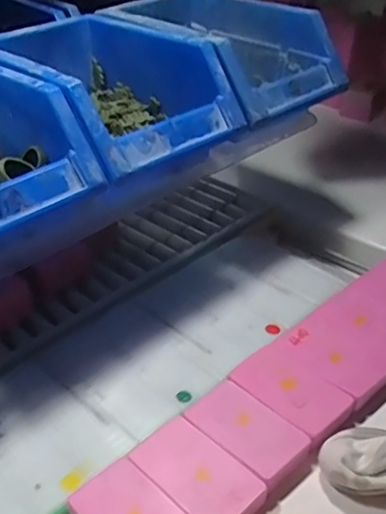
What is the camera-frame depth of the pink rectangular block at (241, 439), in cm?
33.8
